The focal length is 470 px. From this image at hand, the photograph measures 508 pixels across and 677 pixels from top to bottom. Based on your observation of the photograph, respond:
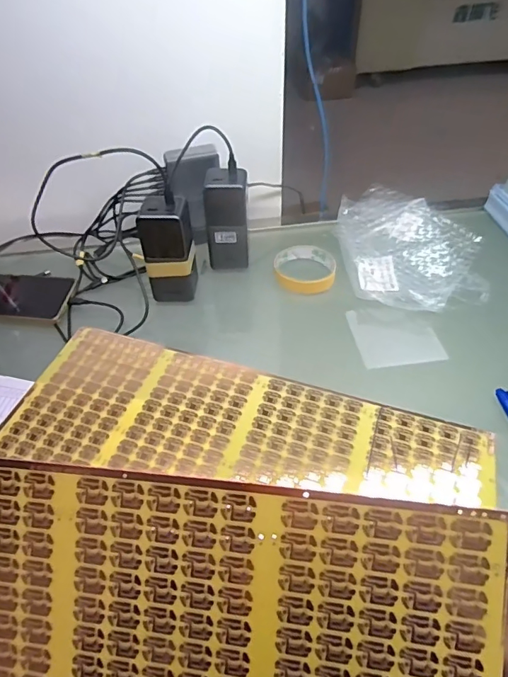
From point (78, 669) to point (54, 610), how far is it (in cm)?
3.6

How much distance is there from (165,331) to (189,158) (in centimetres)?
22.7

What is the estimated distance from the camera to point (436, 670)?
9.31 inches

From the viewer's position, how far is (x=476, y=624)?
0.760ft

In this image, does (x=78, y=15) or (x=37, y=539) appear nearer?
(x=37, y=539)

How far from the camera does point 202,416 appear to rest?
475 mm

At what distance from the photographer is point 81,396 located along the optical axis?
0.492m

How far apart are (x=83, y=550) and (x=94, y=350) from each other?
30.6 centimetres

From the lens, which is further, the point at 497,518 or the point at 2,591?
the point at 2,591

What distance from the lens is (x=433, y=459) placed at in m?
0.441

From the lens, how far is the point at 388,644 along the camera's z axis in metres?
0.240

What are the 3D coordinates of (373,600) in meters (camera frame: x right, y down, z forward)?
(0.061, 0.133, 0.240)

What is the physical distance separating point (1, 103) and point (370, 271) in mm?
773

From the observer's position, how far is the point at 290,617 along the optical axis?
0.814 feet

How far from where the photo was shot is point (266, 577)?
0.249 meters

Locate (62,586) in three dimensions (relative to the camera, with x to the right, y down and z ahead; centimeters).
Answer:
(-10.9, 14.0, 26.7)

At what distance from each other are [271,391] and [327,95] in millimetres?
2499

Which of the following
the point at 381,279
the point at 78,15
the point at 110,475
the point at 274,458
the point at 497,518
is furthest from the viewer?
the point at 78,15

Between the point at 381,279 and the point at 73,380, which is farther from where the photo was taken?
the point at 381,279

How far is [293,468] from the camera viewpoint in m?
0.437

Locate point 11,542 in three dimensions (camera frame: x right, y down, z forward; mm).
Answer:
(-139, 117, 269)

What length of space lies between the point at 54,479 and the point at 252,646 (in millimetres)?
141

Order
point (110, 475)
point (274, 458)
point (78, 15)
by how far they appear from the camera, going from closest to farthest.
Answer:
1. point (110, 475)
2. point (274, 458)
3. point (78, 15)
